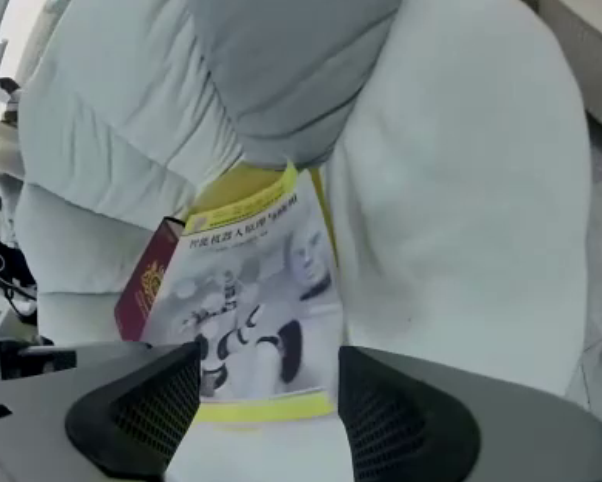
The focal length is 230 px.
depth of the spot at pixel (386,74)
Somewhere near 0.174 m.

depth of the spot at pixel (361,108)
Somewhere near 0.208 m.

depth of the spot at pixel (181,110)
Somewhere near 0.261 m.

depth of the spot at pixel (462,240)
Somewhere near 0.168 m.

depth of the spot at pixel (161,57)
Somewhere near 0.205 m.

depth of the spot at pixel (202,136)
Somewhere near 0.302 m.

